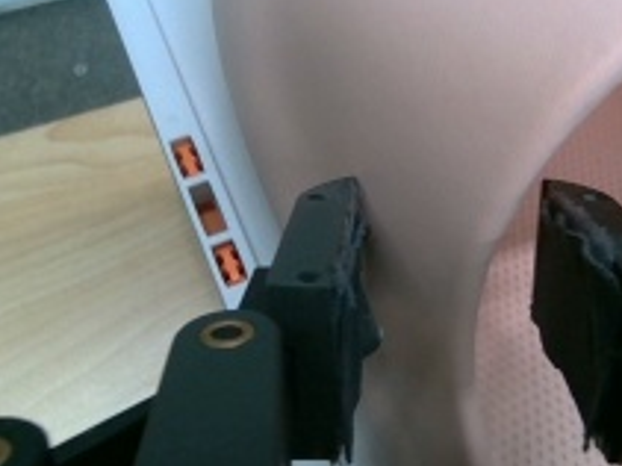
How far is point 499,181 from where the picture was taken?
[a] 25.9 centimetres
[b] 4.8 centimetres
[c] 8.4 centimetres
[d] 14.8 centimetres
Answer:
[c] 8.4 centimetres
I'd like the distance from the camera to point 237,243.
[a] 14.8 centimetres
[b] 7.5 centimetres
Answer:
[a] 14.8 centimetres
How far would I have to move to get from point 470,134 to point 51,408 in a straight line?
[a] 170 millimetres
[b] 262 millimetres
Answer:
[b] 262 millimetres
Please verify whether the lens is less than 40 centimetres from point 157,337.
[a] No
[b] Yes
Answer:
[b] Yes
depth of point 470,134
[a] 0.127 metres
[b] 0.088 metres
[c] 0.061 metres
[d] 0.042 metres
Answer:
[b] 0.088 metres
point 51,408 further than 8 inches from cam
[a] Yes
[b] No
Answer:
[a] Yes
